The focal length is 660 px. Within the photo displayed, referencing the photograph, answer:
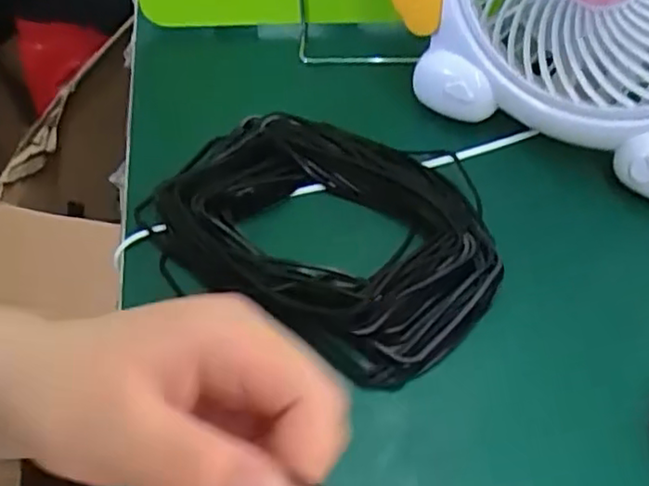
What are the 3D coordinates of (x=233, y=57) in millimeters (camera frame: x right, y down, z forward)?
(-82, -166, 592)

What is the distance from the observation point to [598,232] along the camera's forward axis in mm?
424

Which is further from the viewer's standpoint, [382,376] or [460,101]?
[460,101]

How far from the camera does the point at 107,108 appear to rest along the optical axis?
966mm

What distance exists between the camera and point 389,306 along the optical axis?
36.0 cm

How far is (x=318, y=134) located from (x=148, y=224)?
0.424 feet

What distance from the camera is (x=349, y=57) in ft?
1.755

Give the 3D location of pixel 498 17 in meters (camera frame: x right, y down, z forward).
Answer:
(0.108, -0.140, 0.412)

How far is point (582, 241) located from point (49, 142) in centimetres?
65.4

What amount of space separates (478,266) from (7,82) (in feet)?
4.378

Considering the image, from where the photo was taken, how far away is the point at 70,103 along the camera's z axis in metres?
0.958

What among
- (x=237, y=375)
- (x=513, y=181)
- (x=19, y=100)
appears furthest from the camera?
(x=19, y=100)

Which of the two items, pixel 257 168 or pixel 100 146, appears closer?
pixel 257 168

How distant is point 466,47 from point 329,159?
0.382 ft

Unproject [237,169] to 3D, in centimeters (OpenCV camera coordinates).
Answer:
(-5.7, -4.8, 43.2)

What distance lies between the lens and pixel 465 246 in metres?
0.379

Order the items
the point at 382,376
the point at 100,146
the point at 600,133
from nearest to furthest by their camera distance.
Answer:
1. the point at 382,376
2. the point at 600,133
3. the point at 100,146

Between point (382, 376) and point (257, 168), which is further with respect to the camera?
point (257, 168)

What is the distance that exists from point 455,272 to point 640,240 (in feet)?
0.415

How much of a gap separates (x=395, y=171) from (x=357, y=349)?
0.130m

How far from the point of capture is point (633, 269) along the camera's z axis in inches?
15.76

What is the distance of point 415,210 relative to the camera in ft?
1.377

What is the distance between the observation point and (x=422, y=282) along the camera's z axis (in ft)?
1.216
